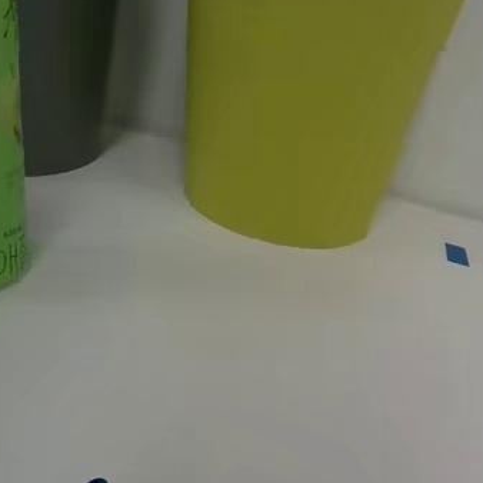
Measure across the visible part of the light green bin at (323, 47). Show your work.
True size ≈ 16.8 cm
Edge pixels: (187, 55), (435, 60)
Apparent size = √((435 - 187)² + (60 - 55)²) = 248 px
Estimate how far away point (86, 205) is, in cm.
39.3
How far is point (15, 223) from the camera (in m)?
0.278
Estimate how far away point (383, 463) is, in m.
0.256
